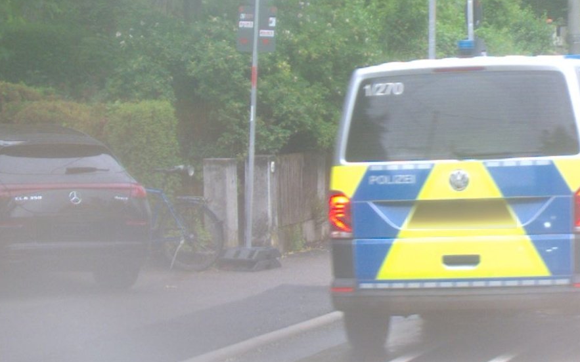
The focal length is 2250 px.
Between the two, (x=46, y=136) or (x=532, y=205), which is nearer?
(x=532, y=205)

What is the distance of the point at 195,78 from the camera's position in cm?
2588

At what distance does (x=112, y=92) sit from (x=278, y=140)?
3232mm

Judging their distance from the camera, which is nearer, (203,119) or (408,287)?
(408,287)

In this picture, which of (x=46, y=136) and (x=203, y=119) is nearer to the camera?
(x=46, y=136)

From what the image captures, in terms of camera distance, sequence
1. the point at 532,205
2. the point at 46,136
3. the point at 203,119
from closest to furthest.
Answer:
the point at 532,205
the point at 46,136
the point at 203,119

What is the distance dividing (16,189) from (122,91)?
20.9 feet

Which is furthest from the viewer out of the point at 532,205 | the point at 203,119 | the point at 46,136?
the point at 203,119

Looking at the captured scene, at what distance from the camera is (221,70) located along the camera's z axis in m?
25.0

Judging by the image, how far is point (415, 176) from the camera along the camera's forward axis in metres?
13.9

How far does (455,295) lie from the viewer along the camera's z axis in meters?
13.9

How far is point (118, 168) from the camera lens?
761 inches

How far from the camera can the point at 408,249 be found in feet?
45.7

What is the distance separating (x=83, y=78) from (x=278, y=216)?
14.4ft

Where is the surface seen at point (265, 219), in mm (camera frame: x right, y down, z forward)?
(-244, 385, 22868)

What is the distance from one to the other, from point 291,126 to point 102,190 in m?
6.97

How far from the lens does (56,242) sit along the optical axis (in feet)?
62.7

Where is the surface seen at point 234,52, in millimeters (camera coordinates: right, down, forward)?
(-610, -1411, 24839)

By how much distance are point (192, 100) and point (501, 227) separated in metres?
11.7

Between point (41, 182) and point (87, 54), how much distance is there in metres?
9.02

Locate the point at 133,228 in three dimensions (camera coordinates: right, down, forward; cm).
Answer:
(-135, 40, 1934)

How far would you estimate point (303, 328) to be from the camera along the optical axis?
16.7m

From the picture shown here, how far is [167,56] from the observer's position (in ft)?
84.2
